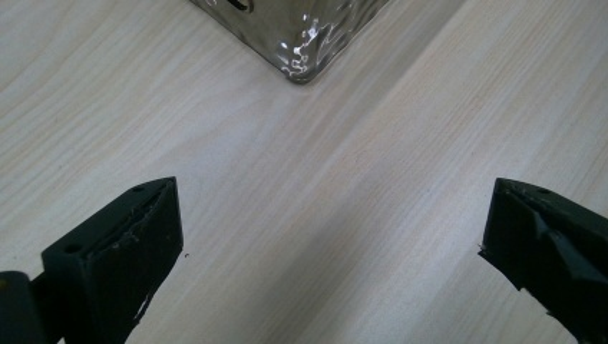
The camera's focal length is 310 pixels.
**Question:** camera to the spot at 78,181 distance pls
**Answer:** About 16.0 centimeters.

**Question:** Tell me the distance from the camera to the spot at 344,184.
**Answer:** About 16.4 centimeters.

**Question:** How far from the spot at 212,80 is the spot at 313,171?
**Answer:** About 7.7 centimeters.

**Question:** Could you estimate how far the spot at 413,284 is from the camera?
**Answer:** About 15.3 centimeters.

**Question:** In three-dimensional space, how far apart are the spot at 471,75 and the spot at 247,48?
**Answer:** About 13.2 centimeters.

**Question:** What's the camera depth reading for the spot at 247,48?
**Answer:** About 18.2 centimeters.

